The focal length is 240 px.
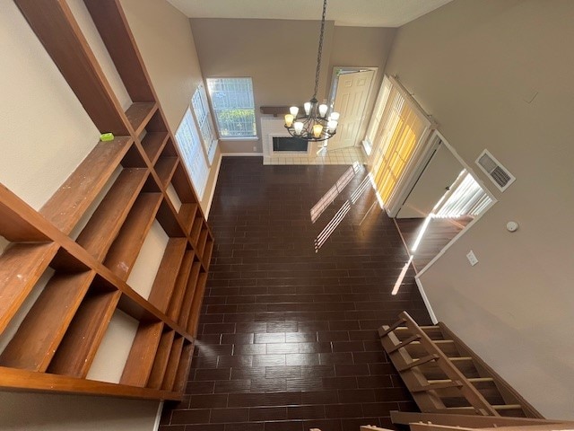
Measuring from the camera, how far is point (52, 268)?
1297mm

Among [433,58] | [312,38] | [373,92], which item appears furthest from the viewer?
[373,92]

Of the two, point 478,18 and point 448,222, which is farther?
point 448,222

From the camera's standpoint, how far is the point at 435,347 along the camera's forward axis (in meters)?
1.94

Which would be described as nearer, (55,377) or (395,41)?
(55,377)

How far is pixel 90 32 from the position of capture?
166 centimetres

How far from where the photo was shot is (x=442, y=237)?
4254 millimetres

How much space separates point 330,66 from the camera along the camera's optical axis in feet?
15.3

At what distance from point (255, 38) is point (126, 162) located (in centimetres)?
349

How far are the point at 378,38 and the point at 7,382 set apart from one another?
18.9ft

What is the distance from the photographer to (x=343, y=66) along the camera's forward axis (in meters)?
4.63

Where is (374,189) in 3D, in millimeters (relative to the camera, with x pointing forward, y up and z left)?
(5066, 555, -1836)

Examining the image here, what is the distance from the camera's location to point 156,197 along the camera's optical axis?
2.13 meters

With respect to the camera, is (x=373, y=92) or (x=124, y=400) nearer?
(x=124, y=400)

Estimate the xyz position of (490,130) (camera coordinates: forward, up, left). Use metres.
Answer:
(2.34, 0.82, -1.97)

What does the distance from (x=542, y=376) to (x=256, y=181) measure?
460cm

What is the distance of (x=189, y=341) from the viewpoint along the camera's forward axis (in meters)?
2.81

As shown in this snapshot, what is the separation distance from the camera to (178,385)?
8.38ft

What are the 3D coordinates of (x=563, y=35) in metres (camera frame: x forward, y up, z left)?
(1.69, 1.26, -1.94)

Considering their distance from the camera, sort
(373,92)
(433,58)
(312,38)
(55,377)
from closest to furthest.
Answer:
(55,377)
(433,58)
(312,38)
(373,92)

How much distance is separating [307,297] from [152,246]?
2.06 metres

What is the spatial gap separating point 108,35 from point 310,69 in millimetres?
3553

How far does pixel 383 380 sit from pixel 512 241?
6.41ft
